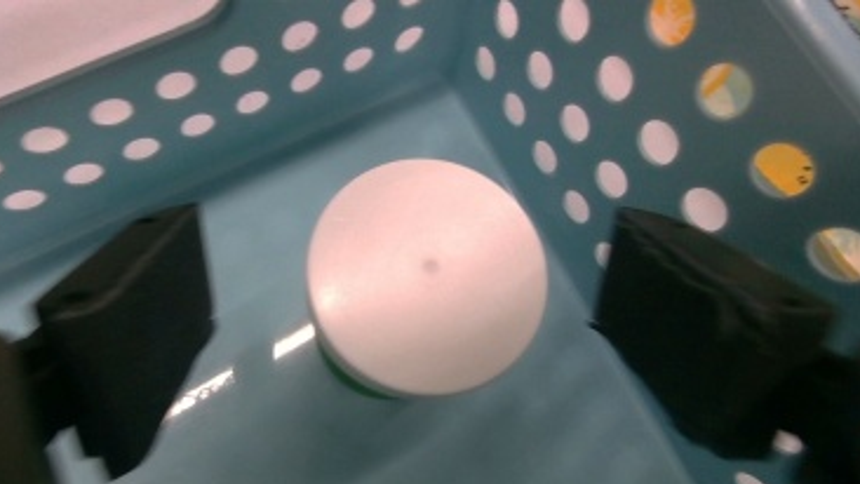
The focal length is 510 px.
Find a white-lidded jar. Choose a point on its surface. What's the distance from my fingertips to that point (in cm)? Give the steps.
Where the fingertips would meet: at (393, 259), depth ≈ 10.8 cm
White-lidded jar: at (426, 276), depth ≈ 8.4 cm
Forward = object depth − fingertip depth = 8.4 − 10.8 = -2.4 cm
Right of the fingertips ≈ 0.4 cm
Down from the fingertips ≈ 0.4 cm
Straight-line distance = √(forward² + right² + down²) = √((-2.4)² + 0.4² + 0.4²) = 2.5 cm
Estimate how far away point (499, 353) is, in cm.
8.2
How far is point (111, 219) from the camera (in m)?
0.140
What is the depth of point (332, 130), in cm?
15.0
